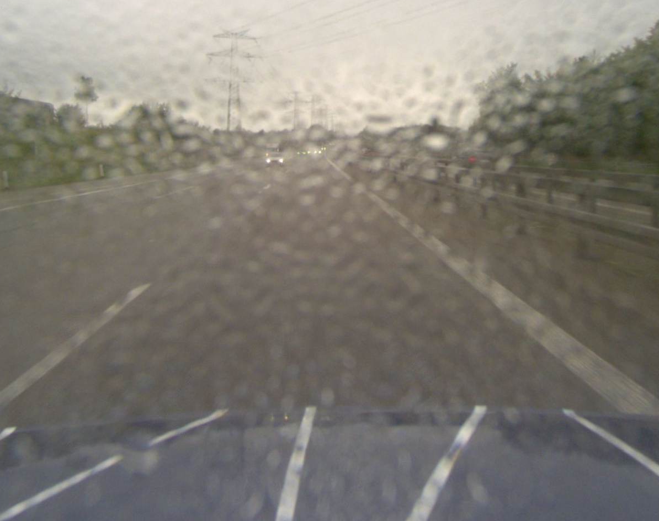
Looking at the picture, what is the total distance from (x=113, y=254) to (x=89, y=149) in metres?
39.7

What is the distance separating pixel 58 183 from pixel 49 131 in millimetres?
14893

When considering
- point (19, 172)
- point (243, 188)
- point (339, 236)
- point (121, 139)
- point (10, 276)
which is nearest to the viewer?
point (10, 276)

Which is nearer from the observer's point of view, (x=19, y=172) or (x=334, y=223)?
(x=334, y=223)

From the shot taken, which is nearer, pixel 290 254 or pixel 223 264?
pixel 223 264

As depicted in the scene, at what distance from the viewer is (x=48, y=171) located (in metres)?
34.3

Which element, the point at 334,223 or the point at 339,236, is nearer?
the point at 339,236

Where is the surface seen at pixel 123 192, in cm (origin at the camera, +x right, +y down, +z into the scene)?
(-923, -304, 2197)

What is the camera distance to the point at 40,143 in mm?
36369

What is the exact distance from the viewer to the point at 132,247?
9.11 m

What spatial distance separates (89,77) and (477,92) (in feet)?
184

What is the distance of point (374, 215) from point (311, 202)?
12.0ft

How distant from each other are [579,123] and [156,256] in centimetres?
5717

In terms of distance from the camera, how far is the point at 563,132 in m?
57.7

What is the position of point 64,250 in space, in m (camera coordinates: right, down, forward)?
(-4.77, -0.20, 8.97)

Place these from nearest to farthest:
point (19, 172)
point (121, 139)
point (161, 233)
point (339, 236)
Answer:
point (339, 236)
point (161, 233)
point (19, 172)
point (121, 139)

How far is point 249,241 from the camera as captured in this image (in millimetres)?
9523

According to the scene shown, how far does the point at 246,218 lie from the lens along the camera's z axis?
41.2 feet

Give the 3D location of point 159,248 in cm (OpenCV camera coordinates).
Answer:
(-303, -23, 890)

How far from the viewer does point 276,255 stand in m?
8.26

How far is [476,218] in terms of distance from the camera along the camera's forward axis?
1167 centimetres

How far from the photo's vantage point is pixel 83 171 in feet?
126

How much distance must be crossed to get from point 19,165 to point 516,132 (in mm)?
62452
